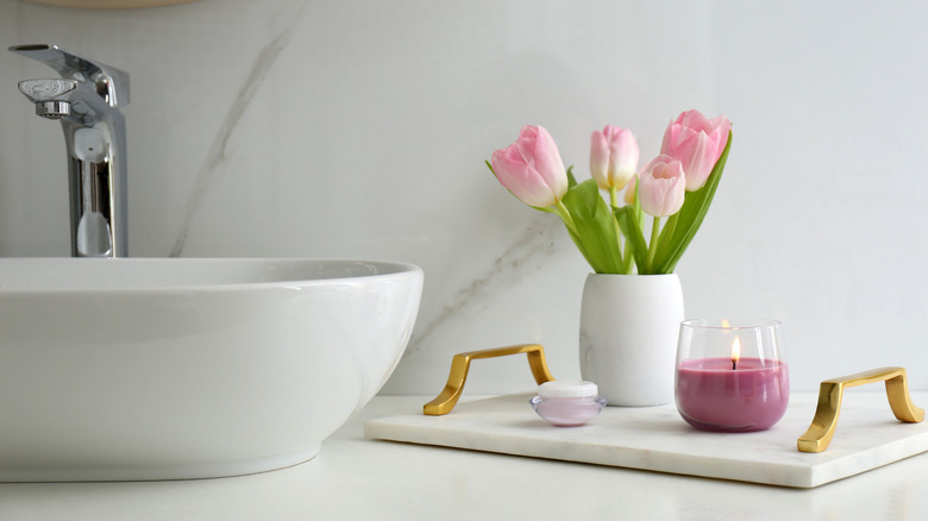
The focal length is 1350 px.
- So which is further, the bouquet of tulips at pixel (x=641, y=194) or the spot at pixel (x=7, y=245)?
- The spot at pixel (x=7, y=245).
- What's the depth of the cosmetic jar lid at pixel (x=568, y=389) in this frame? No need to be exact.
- 102 cm.
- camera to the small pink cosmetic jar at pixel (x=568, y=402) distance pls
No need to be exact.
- 102 cm.
